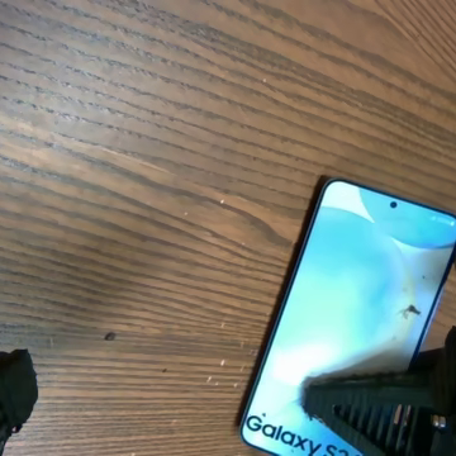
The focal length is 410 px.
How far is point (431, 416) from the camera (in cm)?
20.3
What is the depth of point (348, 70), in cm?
21.5
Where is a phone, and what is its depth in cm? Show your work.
Position in the image: (381, 240)
Endpoints: (282, 305), (415, 352)
Size in pixels = sqrt((415 - 282)^2 + (352 - 305)^2) = 141 px
Real size ≈ 7.9 cm
Distance from the camera = focal length * real size / size in pixels = 410 * 7.9 / 141 = 23.0 cm
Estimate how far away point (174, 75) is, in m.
0.16
